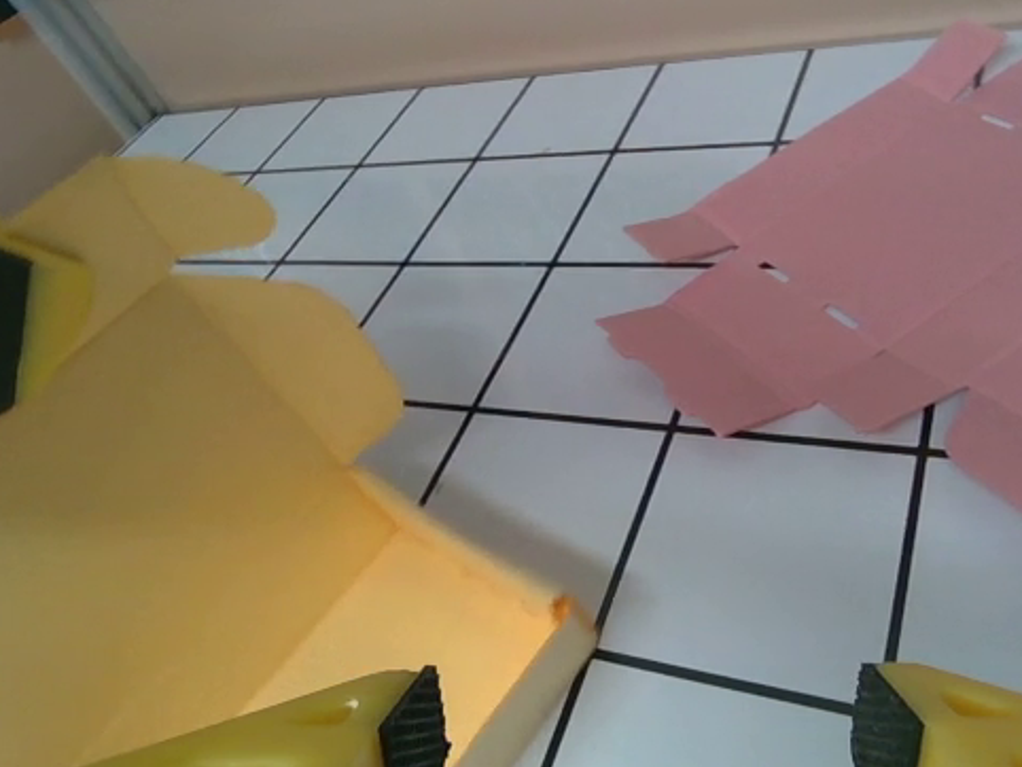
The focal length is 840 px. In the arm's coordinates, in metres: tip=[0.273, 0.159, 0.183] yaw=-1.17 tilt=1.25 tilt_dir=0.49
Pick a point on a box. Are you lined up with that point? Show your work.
Box: at (185, 503)
Going straight down, the gripper lands: below the picture
Error right in the picture ≈ -0.173 m
Error up in the picture ≈ 0.123 m
Picture right, in the arm's axes = (cos(yaw), sin(yaw)) = (cos(-1.17), sin(-1.17)) = (0.390, -0.921)
Picture up, in the arm's axes = (-sin(yaw), cos(yaw)) = (0.921, 0.390)
Move = error right × picture right + error up × picture up = -0.173 × (0.390, -0.921) + 0.123 × (0.921, 0.390) = (0.046, 0.207) m
New position = tip + move = (0.273, 0.159) + (0.046, 0.207) = (0.319, 0.366) m
Length of the move = √(0.046² + 0.207²) = 0.212 m
Lined up (within 0.02 m)? 0.212 ≥ 0.02, so no
